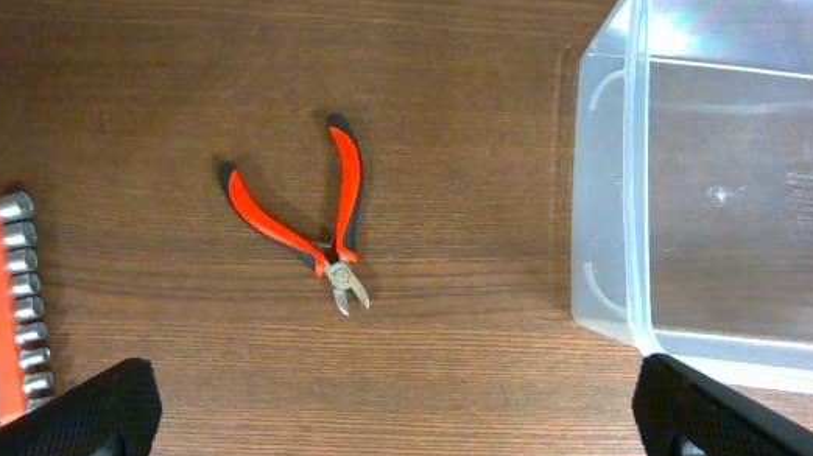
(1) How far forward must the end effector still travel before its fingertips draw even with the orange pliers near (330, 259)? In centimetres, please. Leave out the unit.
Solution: 16.3
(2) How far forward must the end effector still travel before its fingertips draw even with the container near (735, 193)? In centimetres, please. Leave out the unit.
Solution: 19.6
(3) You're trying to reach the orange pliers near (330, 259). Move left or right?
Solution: left
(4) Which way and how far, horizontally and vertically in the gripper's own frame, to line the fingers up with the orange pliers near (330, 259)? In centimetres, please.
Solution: left: 3.8 and down: 7.5
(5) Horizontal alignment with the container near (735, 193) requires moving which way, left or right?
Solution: right
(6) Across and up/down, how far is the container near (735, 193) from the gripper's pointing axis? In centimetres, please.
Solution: right: 19.6 and down: 5.1
